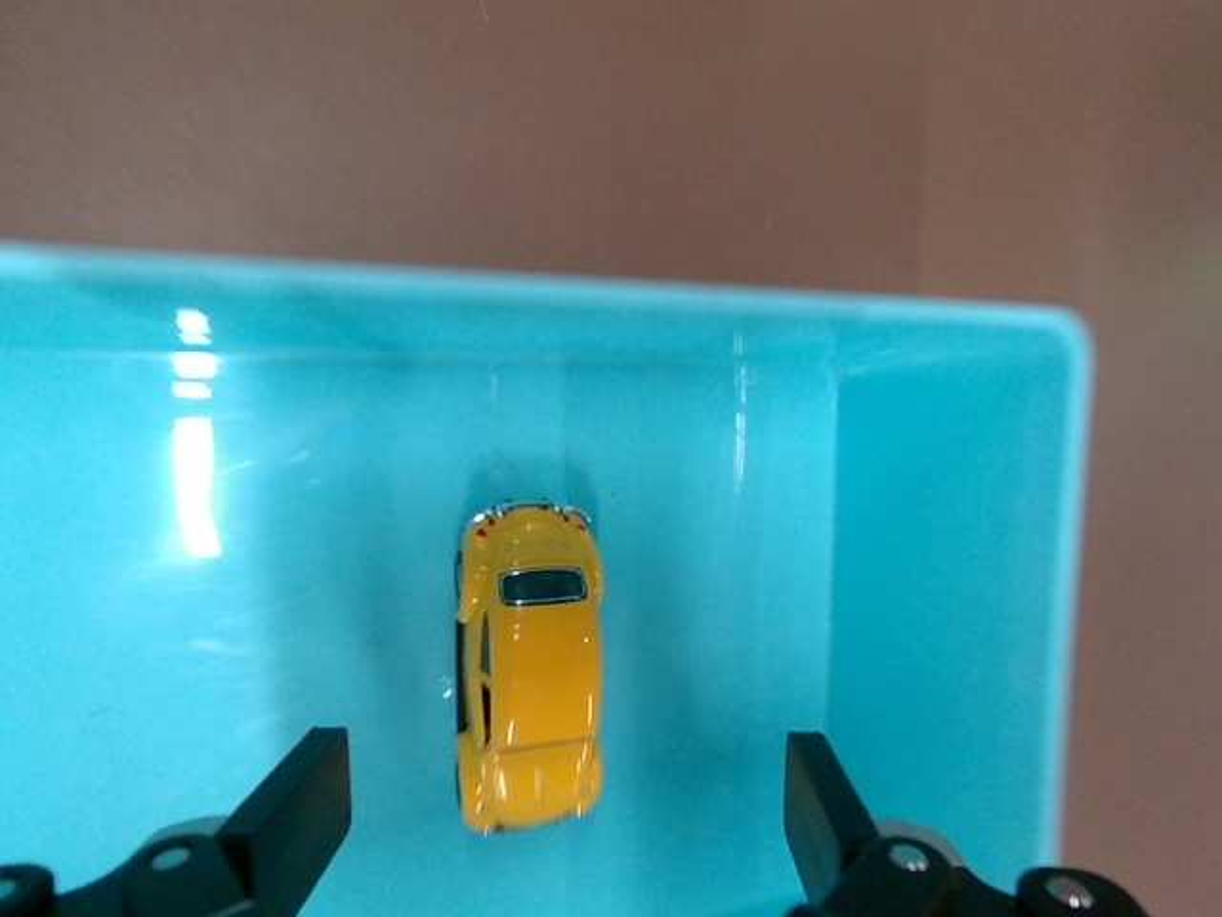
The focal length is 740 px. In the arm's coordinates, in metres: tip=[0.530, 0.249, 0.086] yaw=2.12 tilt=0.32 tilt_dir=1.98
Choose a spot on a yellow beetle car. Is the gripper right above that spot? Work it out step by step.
Yellow beetle car: pixel (527, 568)
Where the gripper would land: (526, 665)
Offset right in the image ≈ 0.002 m
Offset up in the image ≈ 0.027 m
Image right, in the arm's axes = (cos(yaw), sin(yaw)) = (cos(2.12), sin(2.12)) = (-0.522, 0.853)
Image up, in the arm's axes = (-sin(yaw), cos(yaw)) = (-0.853, -0.522)
Move = offset right · image right + offset up · image up = 0.002 · (-0.522, 0.853) + 0.027 · (-0.853, -0.522) = (-0.024, -0.012) m
Goal = tip + move = (0.530, 0.249) + (-0.024, -0.012) = (0.506, 0.237) m
Length of the move = √((-0.024)² + (-0.012)²) = 0.027 m
Lined up (within 0.02 m)? 0.027 ≥ 0.02, so no
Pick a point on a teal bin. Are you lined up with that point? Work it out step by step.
Teal bin: pixel (829, 486)
Where the gripper would land: (526, 665)
Offset right in the image ≈ 0.129 m
Offset up in the image ≈ 0.037 m
Image right, in the arm's axes = (cos(yaw), sin(yaw)) = (cos(2.12), sin(2.12)) = (-0.522, 0.853)
Image up, in the arm's axes = (-sin(yaw), cos(yaw)) = (-0.853, -0.522)
Move = offset right · image right + offset up · image up = 0.129 · (-0.522, 0.853) + 0.037 · (-0.853, -0.522) = (-0.099, 0.091) m
Goal = tip + move = (0.530, 0.249) + (-0.099, 0.091) = (0.431, 0.340) m
Length of the move = √((-0.099)² + 0.091²) = 0.134 m
Lined up (within 0.02 m)? 0.134 ≥ 0.02, so no
